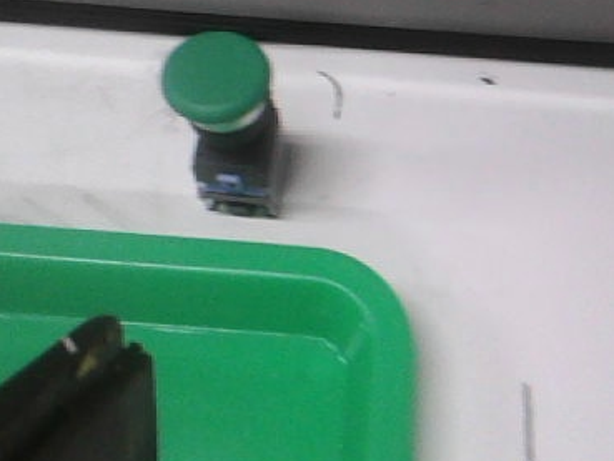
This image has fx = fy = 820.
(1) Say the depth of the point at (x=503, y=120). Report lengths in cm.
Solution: 35.2 cm
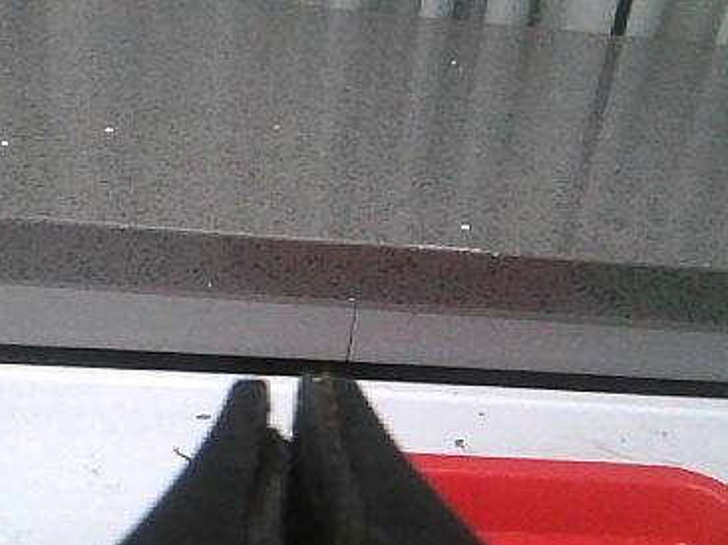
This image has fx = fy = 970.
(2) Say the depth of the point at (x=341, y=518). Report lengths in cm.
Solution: 8.8 cm
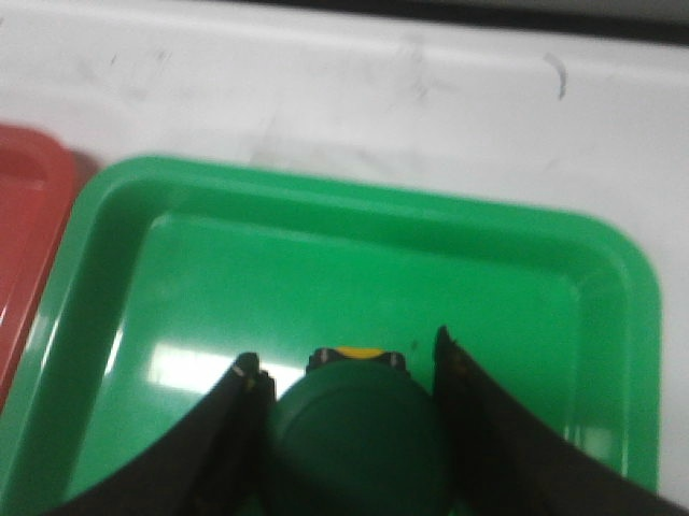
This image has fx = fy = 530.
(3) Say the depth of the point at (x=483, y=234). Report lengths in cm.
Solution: 23.2 cm
